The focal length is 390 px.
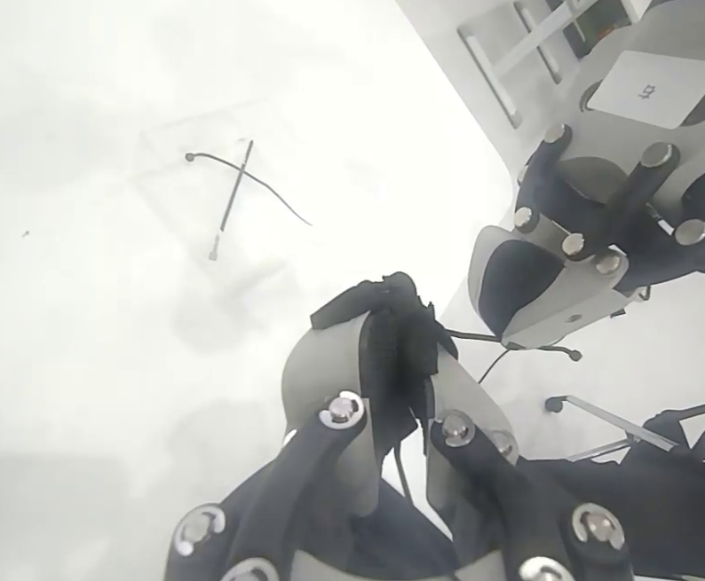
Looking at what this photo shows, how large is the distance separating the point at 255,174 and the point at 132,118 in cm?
7.7

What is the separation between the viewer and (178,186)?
28.6 cm

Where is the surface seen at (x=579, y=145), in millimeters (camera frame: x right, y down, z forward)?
(82, -52, 137)

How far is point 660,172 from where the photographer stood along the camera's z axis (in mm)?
106

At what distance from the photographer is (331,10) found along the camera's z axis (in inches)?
16.44

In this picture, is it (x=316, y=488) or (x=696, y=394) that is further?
(x=696, y=394)

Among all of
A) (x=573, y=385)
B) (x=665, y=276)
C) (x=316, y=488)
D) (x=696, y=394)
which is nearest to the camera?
(x=316, y=488)

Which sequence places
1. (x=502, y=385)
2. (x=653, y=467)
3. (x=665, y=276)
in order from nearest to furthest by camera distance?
(x=665, y=276) → (x=653, y=467) → (x=502, y=385)

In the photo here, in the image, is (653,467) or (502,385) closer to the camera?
(653,467)

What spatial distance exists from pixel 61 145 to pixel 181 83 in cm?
9.2

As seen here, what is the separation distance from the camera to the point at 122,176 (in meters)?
0.271

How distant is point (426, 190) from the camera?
16.26 inches

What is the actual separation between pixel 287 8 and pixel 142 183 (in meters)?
0.226

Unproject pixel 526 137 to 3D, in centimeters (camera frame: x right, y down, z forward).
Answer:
(85.7, -72.9, 188.4)

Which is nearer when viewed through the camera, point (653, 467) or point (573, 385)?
point (653, 467)

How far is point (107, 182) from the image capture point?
0.266m

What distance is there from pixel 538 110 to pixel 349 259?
2.159 meters

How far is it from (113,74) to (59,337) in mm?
171

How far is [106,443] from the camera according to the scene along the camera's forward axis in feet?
0.732

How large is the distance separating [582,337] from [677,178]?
6.014 ft

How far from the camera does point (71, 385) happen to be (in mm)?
225

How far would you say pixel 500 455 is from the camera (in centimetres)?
8.0

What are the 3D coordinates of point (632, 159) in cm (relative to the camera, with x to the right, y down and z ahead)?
(8.9, -4.1, 11.7)
